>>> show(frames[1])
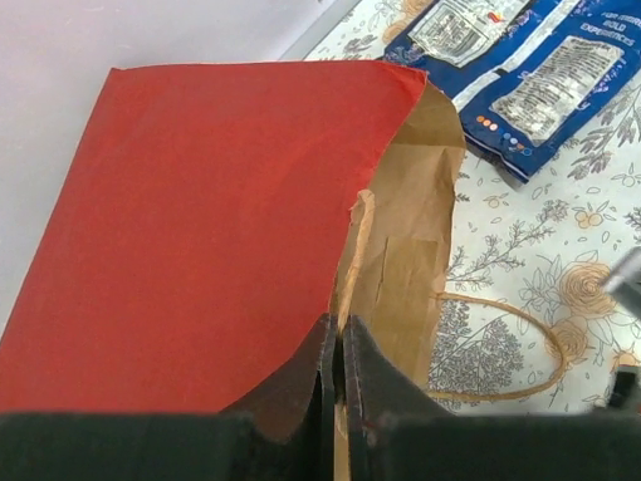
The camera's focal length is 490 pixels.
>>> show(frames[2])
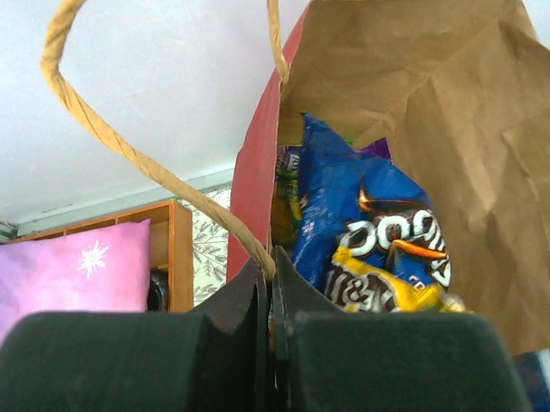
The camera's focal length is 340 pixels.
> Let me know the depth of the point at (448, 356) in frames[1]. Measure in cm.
34.4
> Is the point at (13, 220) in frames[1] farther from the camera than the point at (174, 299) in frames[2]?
yes
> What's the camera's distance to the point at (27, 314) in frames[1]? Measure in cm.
33.1
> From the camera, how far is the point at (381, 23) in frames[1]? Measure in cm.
46.7
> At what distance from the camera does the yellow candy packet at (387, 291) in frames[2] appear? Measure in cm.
19.1
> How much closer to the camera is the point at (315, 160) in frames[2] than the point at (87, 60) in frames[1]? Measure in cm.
16.4
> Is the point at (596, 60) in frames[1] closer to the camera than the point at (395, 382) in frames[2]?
no
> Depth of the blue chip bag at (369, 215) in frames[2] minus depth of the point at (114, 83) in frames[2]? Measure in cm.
-10.0
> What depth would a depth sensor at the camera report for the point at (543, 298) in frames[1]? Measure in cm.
33.3
